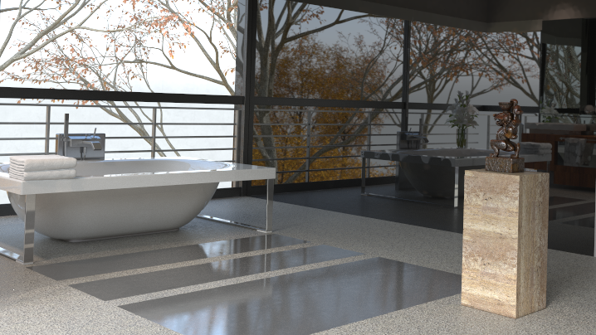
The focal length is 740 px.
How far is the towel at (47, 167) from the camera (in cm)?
460.9
